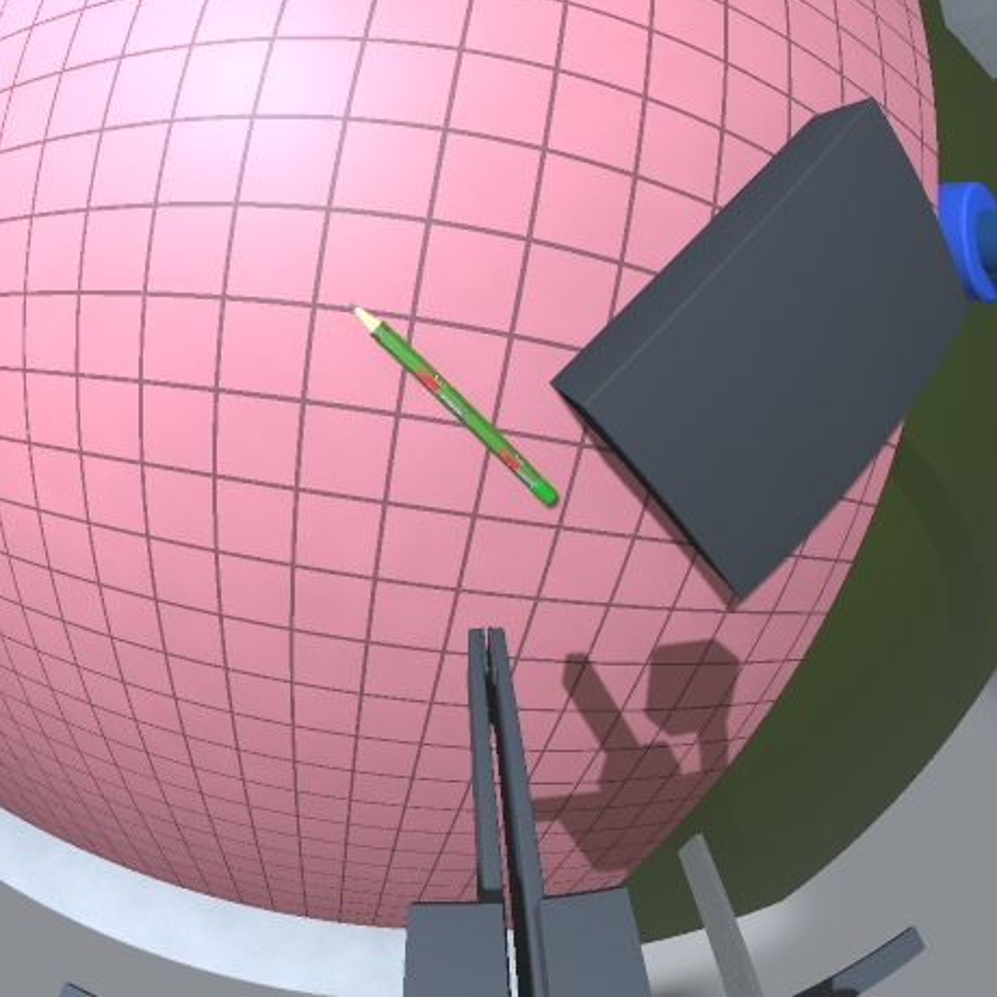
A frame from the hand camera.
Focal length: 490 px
Would you need to slide right to line up with the box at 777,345?
Answer:
Yes.
What about the pencil, within 20 centimetres of the jaw tips?
Answer:
Yes.
Looking at the gripper, is the point at 122,347 off to its left or its right?
Answer:
Left.
Shift needed to aim at the point at 211,61, excluding any forward motion?
Answer:
Left 12.1 centimetres; up 22.0 centimetres.
The box is how far from the camera?
Answer:
Roughly 15.6 centimetres.
Where is the point at 781,553 left-right relative to the gripper fingers, and how far?
Answer:
Right 15.0 centimetres.
